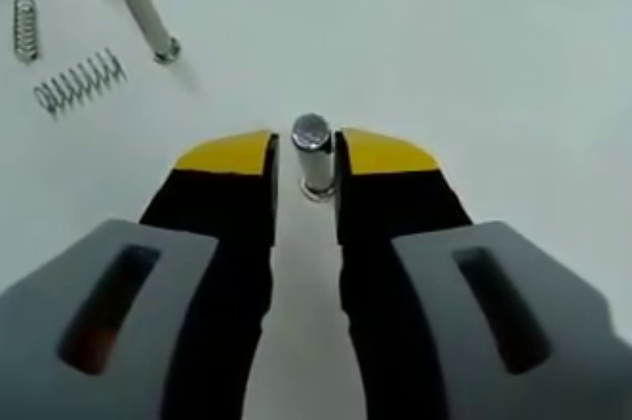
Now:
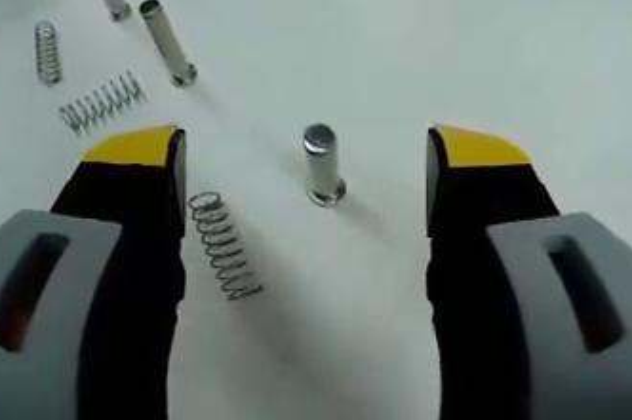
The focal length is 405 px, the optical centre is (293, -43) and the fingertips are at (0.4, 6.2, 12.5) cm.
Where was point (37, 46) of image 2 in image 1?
[15, 21]
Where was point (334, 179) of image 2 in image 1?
[328, 174]
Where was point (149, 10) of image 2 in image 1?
out of view
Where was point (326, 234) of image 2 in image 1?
[320, 233]
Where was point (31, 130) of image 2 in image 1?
[6, 110]
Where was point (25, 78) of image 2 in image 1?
[3, 56]
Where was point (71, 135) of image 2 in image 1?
[47, 117]
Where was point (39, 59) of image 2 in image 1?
[16, 35]
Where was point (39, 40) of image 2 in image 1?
[17, 15]
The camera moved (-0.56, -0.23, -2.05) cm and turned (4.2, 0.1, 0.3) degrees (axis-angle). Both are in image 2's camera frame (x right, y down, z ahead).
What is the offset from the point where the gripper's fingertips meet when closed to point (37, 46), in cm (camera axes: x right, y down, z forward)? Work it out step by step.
In image 1: (15, 21)
Lens distortion: too large to triangulate
Depth by eye ≈ 24.3 cm
Right of the camera ≈ -18.4 cm
Down from the camera ≈ 6.4 cm
From the fingertips = (right, down, depth) - fingertips = (-18.4, 6.4, 24.3) - (0.4, 6.2, 12.5) = (-18.8, 0.2, 11.8) cm
If I closed now, would that point be between the fingertips? no
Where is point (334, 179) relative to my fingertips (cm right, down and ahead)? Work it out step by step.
In image 1: (328, 174)
Lens distortion: too large to triangulate
Depth by eye ≈ 14.4 cm
Right of the camera ≈ 1.6 cm
Down from the camera ≈ 8.9 cm
From the fingertips = (right, down, depth) - fingertips = (1.6, 8.9, 14.4) - (0.4, 6.2, 12.5) = (1.2, 2.7, 1.9) cm
If I closed now, would that point be between the fingertips? no
